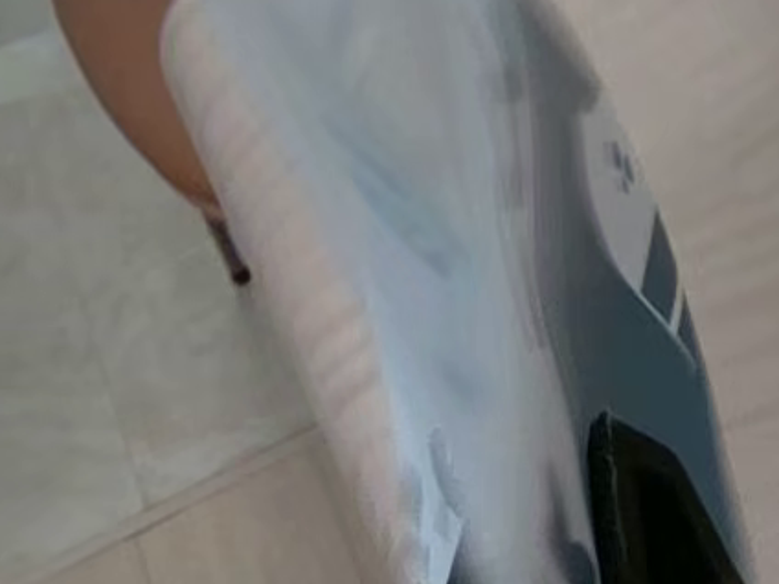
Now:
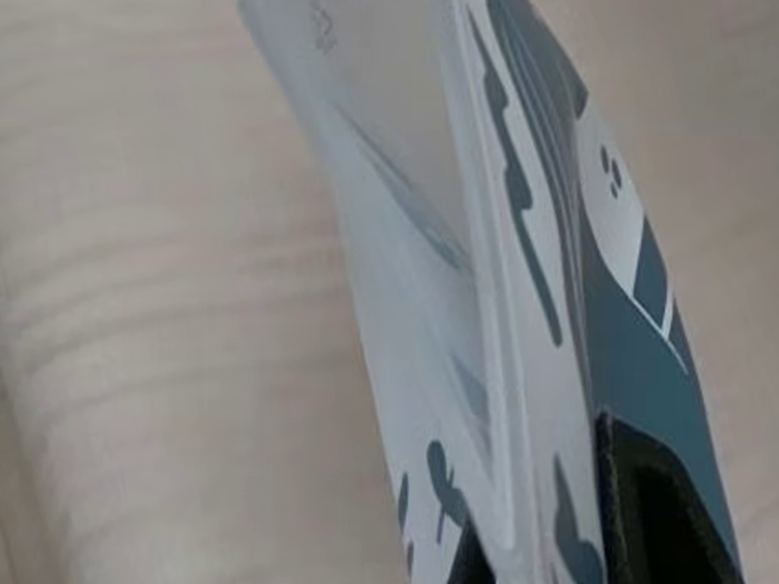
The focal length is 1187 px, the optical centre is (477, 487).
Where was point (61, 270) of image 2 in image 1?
[349, 320]
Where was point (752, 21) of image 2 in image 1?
out of view
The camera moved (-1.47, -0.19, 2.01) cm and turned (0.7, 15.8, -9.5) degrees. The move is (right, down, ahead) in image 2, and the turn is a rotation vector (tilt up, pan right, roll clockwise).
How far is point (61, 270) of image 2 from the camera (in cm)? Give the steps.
Same point in image 1: (349, 320)
Lens distortion: small
Corrected for the turn = (349, 320) rotated by (-0.7, -15.8, 9.5) degrees = (32, 275)
Parallax in x = 32 - 61 = -29 px
Pixels from centre = 32 - 477 = -445 px
Depth = (focal length × move right - pixels from centre × move ahead) / parallax = (1187 × (-1.47) - (-445) × 2.01) / (-29) = (-1744.89 - (-894.45)) / (-29) = -850.44 / (-29) = 29.3 cm
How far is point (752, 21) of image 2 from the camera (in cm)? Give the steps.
Same point in image 1: out of view, so can't triangulate
Estimated depth ≈ 34.5 cm
